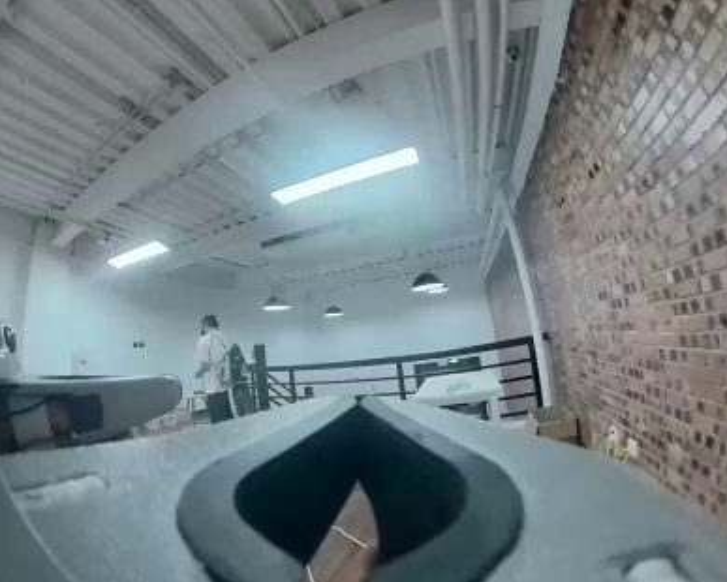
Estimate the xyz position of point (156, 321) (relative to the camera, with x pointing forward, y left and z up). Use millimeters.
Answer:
(4413, 3639, -625)

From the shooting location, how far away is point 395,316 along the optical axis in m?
6.690

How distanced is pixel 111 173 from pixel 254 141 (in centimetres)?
148.4

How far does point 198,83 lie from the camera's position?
1.526 meters

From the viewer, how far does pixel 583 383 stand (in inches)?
71.40

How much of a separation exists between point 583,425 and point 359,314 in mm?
5386

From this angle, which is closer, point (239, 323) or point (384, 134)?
point (384, 134)

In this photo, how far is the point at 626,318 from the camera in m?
1.137

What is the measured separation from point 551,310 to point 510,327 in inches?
105.94

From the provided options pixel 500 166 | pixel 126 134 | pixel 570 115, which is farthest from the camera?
pixel 500 166

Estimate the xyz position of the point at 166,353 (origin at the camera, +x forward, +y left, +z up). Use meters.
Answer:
(4.469, 3.482, -1.189)

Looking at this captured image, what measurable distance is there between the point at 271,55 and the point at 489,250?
474.5 cm

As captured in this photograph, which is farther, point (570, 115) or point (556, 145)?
point (556, 145)

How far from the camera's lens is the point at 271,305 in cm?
549.8

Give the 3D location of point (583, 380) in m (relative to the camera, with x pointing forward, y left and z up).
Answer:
(1.812, -1.640, -0.710)

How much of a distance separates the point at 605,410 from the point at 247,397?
3131 millimetres

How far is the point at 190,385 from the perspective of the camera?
476.0 cm

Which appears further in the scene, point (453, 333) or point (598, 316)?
point (453, 333)

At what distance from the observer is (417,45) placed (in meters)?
1.182

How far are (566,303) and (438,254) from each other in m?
4.256

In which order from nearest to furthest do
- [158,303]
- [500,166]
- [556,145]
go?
[556,145]
[500,166]
[158,303]

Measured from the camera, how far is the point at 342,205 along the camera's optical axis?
3.262 m

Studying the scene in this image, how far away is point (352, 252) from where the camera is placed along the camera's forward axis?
200.77 inches
